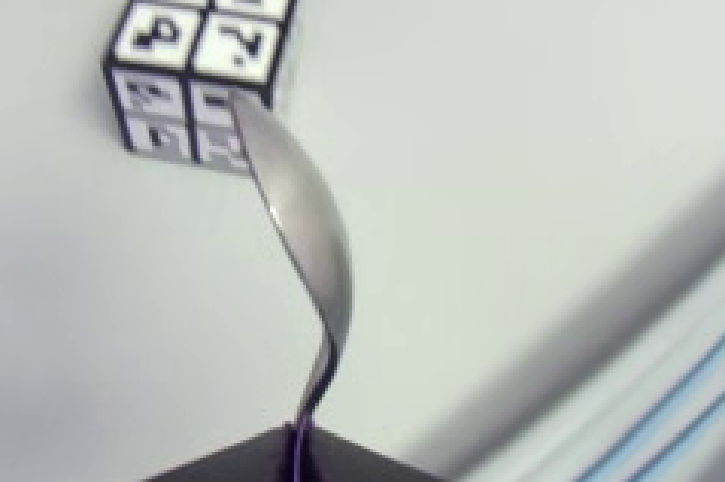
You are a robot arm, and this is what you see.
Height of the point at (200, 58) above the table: 6.0 cm
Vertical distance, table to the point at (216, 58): 6.0 cm
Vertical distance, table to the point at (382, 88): 0.0 cm
